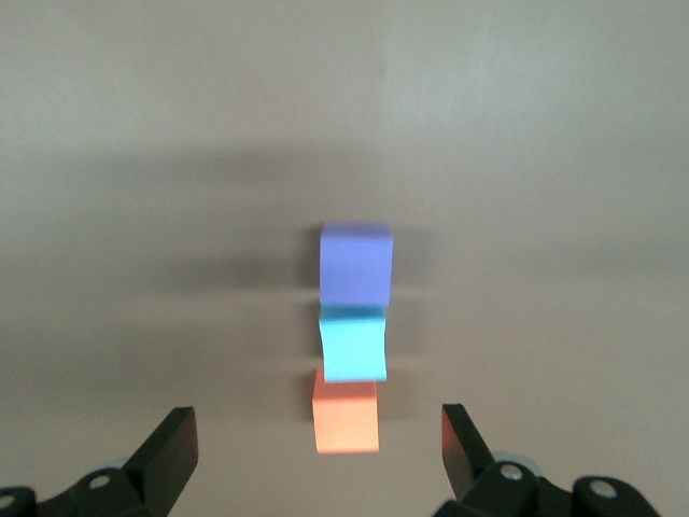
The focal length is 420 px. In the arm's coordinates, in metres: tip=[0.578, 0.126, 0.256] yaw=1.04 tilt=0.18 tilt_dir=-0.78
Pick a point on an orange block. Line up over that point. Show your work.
Orange block: pixel (346, 423)
Spot straight below the gripper: (342, 263)
Gap right in the picture ≈ 0.002 m
Gap up in the picture ≈ -0.165 m
Picture right, in the arm's axes = (cos(yaw), sin(yaw)) = (cos(1.04), sin(1.04)) = (0.506, 0.862)
Picture up, in the arm's axes = (-sin(yaw), cos(yaw)) = (-0.862, 0.506)
Move = gap right × picture right + gap up × picture up = 0.002 × (0.506, 0.862) + (-0.165) × (-0.862, 0.506) = (0.143, -0.082) m
Target = tip + move = (0.578, 0.126) + (0.143, -0.082) = (0.721, 0.044) m
Length of the move = √(0.143² + (-0.082)²) = 0.165 m
Lined up before the move (within 0.02 m)? 0.165 ≥ 0.02, so no
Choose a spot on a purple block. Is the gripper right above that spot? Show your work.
Purple block: pixel (356, 265)
Spot straight below the gripper: (342, 263)
Gap right in the picture ≈ 0.013 m
Gap up in the picture ≈ -0.002 m
Picture right, in the arm's axes = (cos(yaw), sin(yaw)) = (cos(1.04), sin(1.04)) = (0.506, 0.862)
Picture up, in the arm's axes = (-sin(yaw), cos(yaw)) = (-0.862, 0.506)
Move = gap right × picture right + gap up × picture up = 0.013 × (0.506, 0.862) + (-0.002) × (-0.862, 0.506) = (0.008, 0.010) m
Target = tip + move = (0.578, 0.126) + (0.008, 0.010) = (0.586, 0.136) m
Length of the move = √(0.008² + 0.010²) = 0.013 m
Lined up (within 0.02 m)? 0.013 < 0.02, so yes
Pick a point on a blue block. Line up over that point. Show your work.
Blue block: pixel (352, 344)
Spot straight below the gripper: (342, 263)
Gap right in the picture ≈ 0.008 m
Gap up in the picture ≈ -0.077 m
Picture right, in the arm's axes = (cos(yaw), sin(yaw)) = (cos(1.04), sin(1.04)) = (0.506, 0.862)
Picture up, in the arm's axes = (-sin(yaw), cos(yaw)) = (-0.862, 0.506)
Move = gap right × picture right + gap up × picture up = 0.008 × (0.506, 0.862) + (-0.077) × (-0.862, 0.506) = (0.070, -0.032) m
Target = tip + move = (0.578, 0.126) + (0.070, -0.032) = (0.648, 0.094) m
Length of the move = √(0.070² + (-0.032)²) = 0.077 m
Lined up before the move (within 0.02 m)? 0.077 ≥ 0.02, so no
